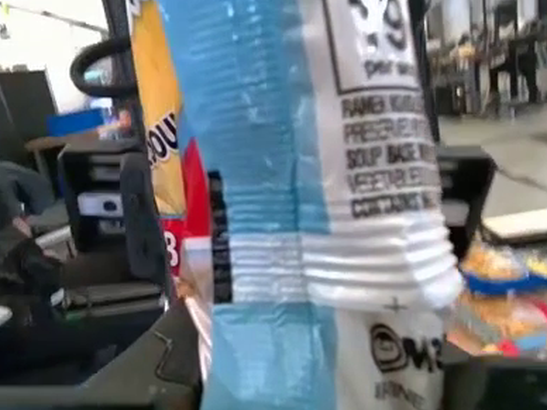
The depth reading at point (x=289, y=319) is 2.4 inches.
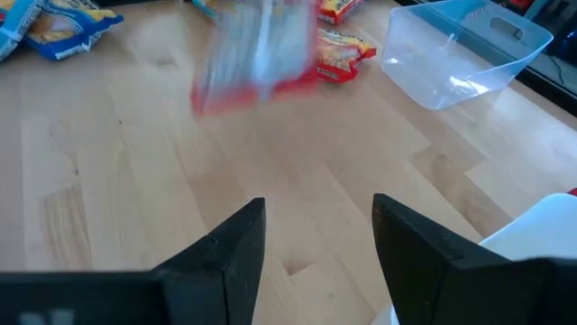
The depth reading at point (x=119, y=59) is 16.2 inches.
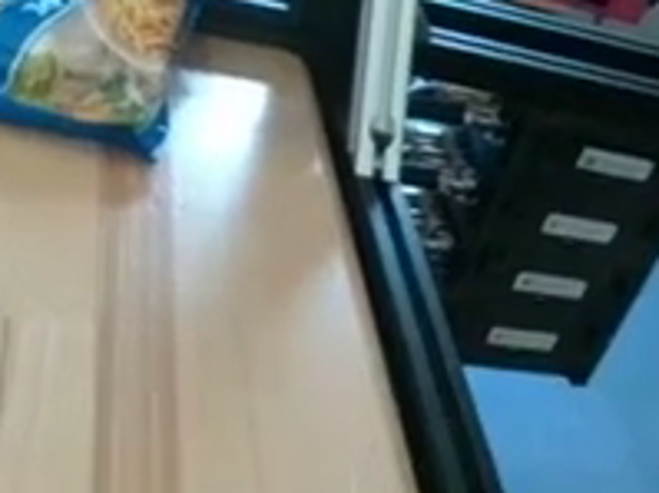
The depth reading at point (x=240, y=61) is 20.7 inches.
